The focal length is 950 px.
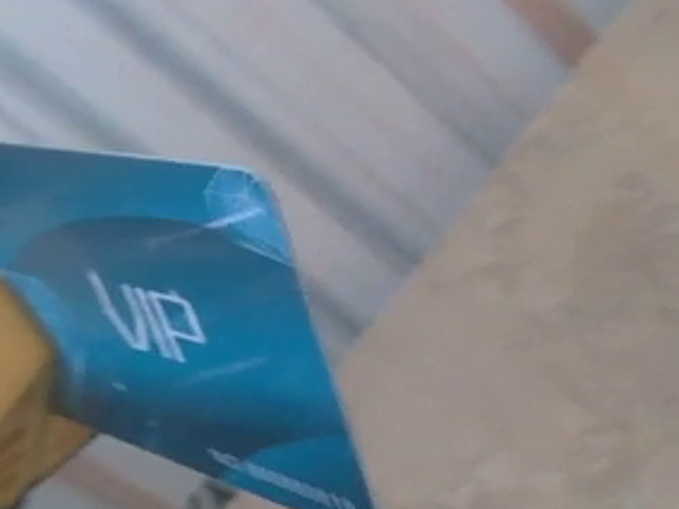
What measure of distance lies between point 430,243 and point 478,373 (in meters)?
0.237

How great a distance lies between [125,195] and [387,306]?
61.2cm

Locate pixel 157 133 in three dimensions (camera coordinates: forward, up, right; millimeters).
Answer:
(713, 88, -133)

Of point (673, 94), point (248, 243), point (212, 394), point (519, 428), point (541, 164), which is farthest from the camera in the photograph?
point (541, 164)

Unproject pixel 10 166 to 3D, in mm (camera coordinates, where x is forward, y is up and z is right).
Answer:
(131, 12, -44)

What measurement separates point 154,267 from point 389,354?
0.562 metres

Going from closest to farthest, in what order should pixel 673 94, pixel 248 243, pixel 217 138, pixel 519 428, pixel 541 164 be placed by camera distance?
1. pixel 248 243
2. pixel 519 428
3. pixel 673 94
4. pixel 541 164
5. pixel 217 138

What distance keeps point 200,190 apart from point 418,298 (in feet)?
1.946

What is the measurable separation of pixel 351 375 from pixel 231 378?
582mm

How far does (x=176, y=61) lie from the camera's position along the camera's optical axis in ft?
2.315

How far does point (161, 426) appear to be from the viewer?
0.469 feet

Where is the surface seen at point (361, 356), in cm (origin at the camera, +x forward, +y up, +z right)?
(70.6, -7.7, 1.7)

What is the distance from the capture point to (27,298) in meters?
0.149

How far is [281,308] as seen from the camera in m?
0.109

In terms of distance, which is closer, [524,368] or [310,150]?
[524,368]

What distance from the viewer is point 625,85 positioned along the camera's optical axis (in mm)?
651

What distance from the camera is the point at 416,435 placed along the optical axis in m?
0.585

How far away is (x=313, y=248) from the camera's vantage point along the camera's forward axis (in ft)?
2.516

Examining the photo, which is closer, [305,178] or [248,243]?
[248,243]

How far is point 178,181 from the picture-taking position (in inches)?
4.29

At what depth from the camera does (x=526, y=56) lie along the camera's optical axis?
78.3cm

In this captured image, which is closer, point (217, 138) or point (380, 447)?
point (380, 447)
